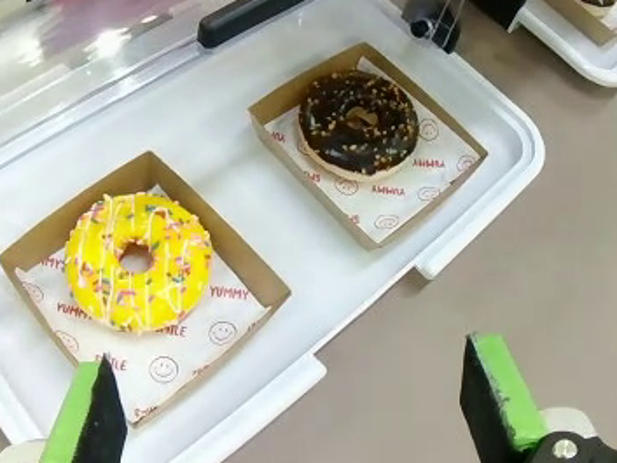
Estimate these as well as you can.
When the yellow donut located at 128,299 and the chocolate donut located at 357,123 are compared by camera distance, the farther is the chocolate donut.
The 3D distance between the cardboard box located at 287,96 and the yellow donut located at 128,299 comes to 0.20 m.
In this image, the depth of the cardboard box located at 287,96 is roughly 0.49 m.
